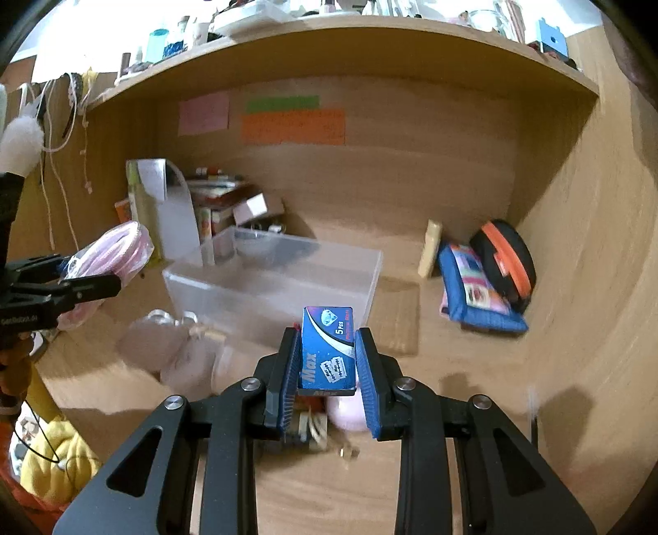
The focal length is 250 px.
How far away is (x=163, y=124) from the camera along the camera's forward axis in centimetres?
44.9

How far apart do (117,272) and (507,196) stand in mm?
549

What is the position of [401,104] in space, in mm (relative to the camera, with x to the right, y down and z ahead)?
(128, -281, 341)

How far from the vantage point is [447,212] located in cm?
41.2

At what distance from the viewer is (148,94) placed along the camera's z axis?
329mm

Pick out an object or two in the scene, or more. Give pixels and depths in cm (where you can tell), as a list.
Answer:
- blue pouch (477,283): 30.4 cm
- shelf (329,45)
- black-and-orange case (506,259): 27.6 cm
- clear plastic bin (271,275)

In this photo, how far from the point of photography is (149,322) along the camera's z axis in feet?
0.697

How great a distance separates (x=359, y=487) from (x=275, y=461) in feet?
0.247

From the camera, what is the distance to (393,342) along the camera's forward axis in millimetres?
305

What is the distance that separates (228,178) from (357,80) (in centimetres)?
29.6

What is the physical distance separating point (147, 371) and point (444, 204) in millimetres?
497

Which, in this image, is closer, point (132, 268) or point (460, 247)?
point (132, 268)

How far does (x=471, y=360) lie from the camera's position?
27.1 cm

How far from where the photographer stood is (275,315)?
25.1 centimetres

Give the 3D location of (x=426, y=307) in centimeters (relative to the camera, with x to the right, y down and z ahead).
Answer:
(15.5, 5.1, 36.6)

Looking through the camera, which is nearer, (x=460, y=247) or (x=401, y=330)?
(x=401, y=330)

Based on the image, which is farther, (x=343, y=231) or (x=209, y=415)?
(x=343, y=231)

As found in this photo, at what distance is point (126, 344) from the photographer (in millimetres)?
181
